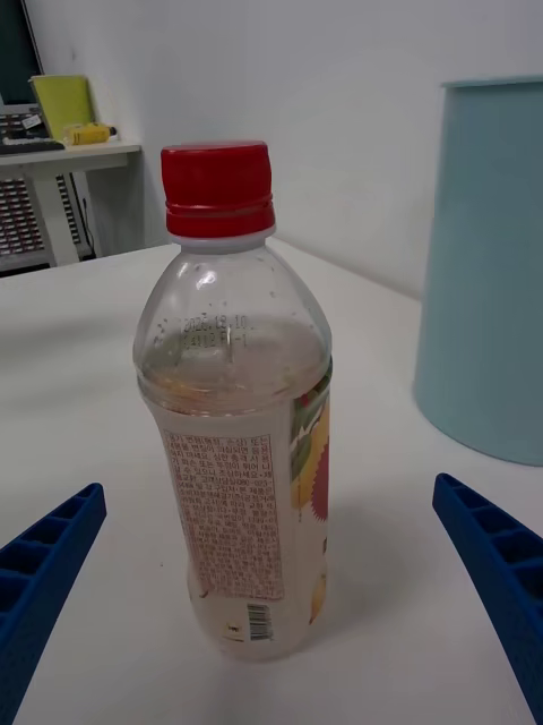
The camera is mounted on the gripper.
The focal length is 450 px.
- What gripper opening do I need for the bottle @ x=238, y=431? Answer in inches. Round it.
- Around 2 inches, I'd say.
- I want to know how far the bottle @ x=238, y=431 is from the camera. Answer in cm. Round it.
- About 13 centimetres from the camera.
